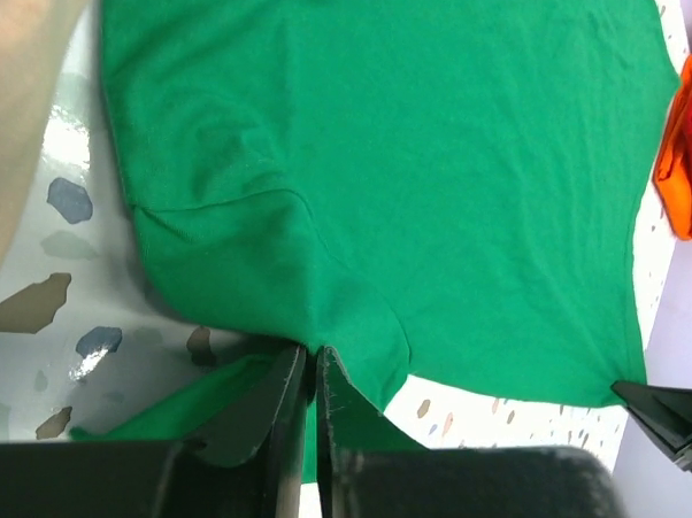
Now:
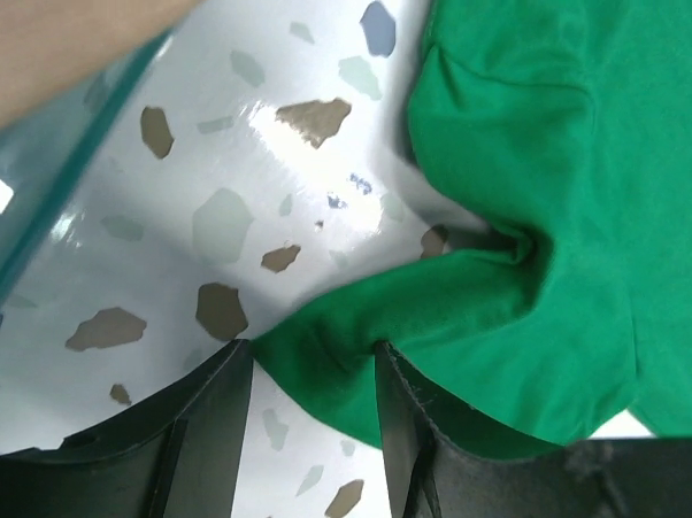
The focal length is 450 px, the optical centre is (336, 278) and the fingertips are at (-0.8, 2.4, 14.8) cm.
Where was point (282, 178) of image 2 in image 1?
[25, 361]
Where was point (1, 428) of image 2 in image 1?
out of view
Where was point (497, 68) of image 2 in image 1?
[207, 196]
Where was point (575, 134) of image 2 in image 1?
[295, 229]
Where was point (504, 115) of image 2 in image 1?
[234, 231]
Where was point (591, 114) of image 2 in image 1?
[301, 203]
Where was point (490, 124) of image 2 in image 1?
[224, 244]
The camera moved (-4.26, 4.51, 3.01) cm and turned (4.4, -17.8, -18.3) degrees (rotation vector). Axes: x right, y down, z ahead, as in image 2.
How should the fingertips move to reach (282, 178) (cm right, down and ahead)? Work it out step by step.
In image 1: (25, 361)
Lens distortion: small
Without the rotation = (25, 361) rotated by (-4.4, 17.8, 18.3) degrees = (183, 314)
Shift in y = 314 - 178 = 136 px
Pixels from centre = 314 - 278 = 36 px
Depth = (focal length * move down - pixels from centre * move ahead) / shift = (450 * 4.51 - 36 * 3.01) / 136 = (2029.5 - 108.36) / 136 = 1921.14 / 136 = 14.1 cm
Right of the camera = (x - centre x) * depth / focal length = (282 - 336) * 14.1 / 450 = -1.7 cm
Down from the camera = (y - centre y) * depth / focal length = (178 - 278) * 14.1 / 450 = -3.1 cm
From the fingertips = (right, down, depth) - fingertips = (-1.7, -3.1, 14.1) - (-0.8, 2.4, 14.8) = (-0.9, -5.5, -0.7) cm
Would the fingertips close on that exact spot? no
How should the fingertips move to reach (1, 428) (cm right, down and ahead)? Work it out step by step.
In image 1: out of view, so can't triangulate
Estimated depth ≈ 13.2 cm
Right of the camera ≈ -10.0 cm
Down from the camera ≈ 4.5 cm
From the fingertips = (right, down, depth) - fingertips = (-10.0, 4.5, 13.2) - (-0.8, 2.4, 14.8) = (-9.2, 2.1, -1.6) cm
Would the fingertips close on that exact spot? no
